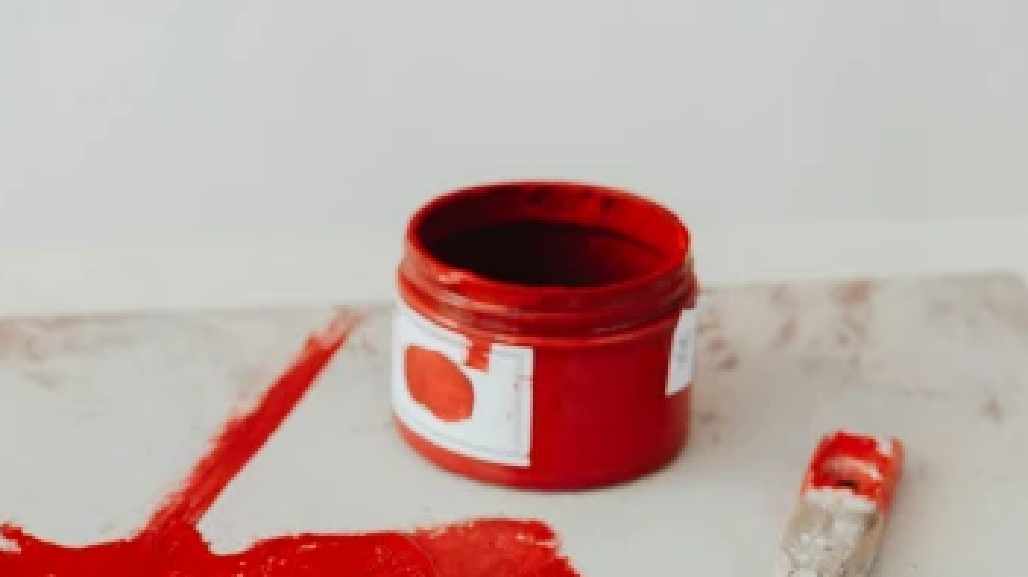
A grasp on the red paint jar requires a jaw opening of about 73 millimetres.
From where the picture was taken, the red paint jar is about 775 millimetres away.
